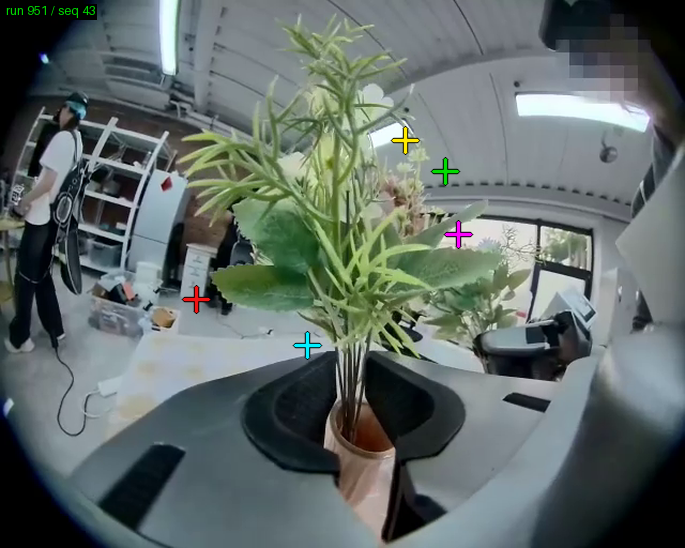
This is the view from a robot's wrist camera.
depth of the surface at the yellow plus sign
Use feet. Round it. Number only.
6
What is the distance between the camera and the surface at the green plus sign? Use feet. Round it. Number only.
7
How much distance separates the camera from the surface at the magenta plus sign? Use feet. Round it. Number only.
9
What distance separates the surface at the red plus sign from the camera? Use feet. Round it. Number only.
6
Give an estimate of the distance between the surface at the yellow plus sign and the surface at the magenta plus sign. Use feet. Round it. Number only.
6
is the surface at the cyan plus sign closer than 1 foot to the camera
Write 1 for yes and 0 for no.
0
